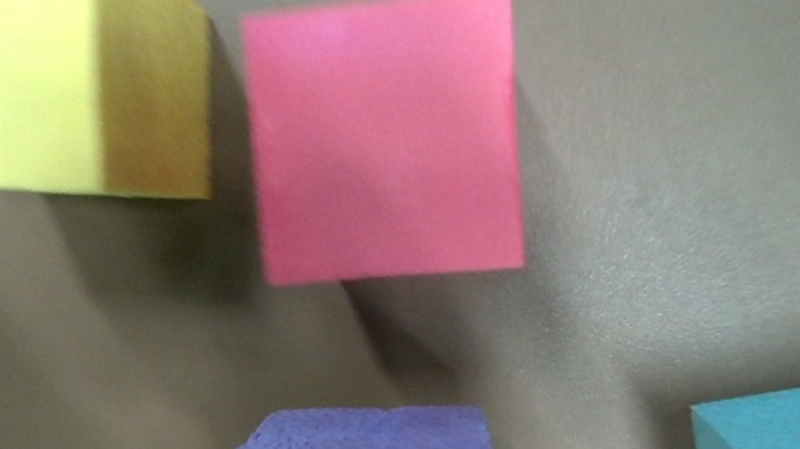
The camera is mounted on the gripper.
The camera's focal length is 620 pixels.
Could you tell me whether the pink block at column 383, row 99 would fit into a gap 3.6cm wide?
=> No.
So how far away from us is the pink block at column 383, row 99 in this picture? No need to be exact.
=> 13cm.
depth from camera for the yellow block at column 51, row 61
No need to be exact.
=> 14cm.
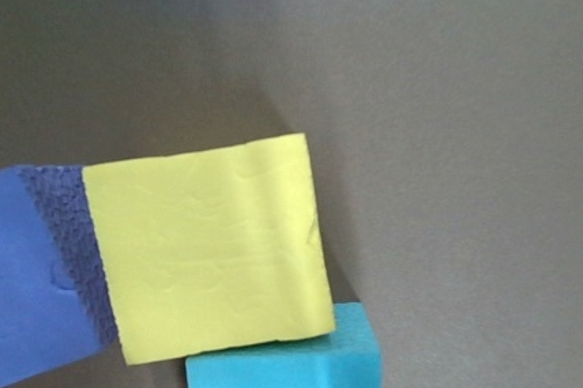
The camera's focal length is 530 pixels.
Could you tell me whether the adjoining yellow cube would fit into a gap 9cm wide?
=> Yes.
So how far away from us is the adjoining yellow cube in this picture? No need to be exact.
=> 15cm.
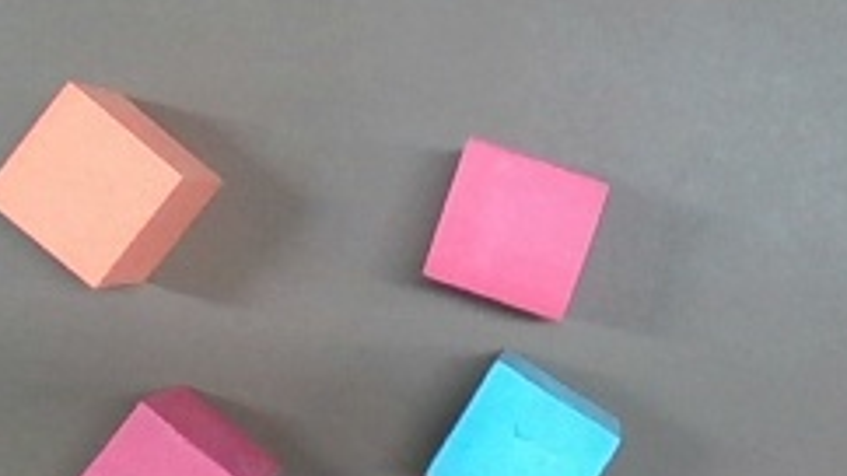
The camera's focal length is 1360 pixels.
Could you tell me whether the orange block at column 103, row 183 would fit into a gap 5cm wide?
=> No.
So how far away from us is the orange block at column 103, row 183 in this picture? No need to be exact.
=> 54cm.
